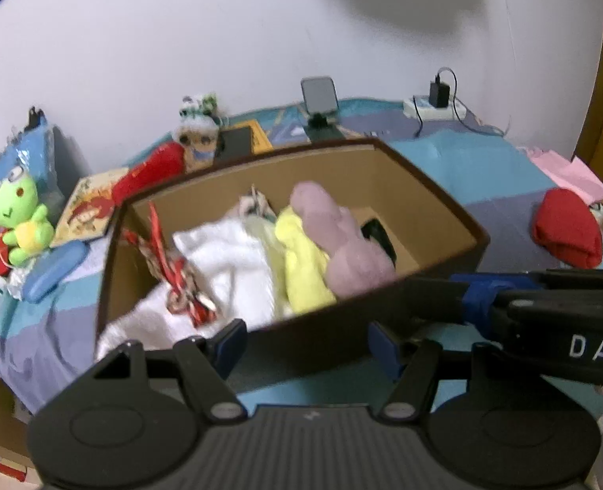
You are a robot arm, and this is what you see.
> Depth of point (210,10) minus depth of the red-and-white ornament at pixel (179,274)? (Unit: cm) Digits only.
22.8
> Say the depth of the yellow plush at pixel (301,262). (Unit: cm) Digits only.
27.2
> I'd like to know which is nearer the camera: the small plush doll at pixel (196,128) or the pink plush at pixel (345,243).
pink plush
